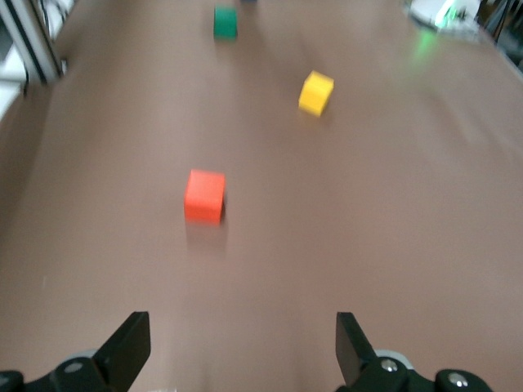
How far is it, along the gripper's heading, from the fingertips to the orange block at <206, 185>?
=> I'd say 272 mm.
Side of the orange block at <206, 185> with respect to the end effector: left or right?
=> Going by the photo, left.
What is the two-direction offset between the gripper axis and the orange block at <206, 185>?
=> It's 69 mm left and 57 mm up.
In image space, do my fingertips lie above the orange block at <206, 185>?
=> No.
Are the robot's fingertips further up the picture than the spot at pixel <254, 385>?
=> Yes.
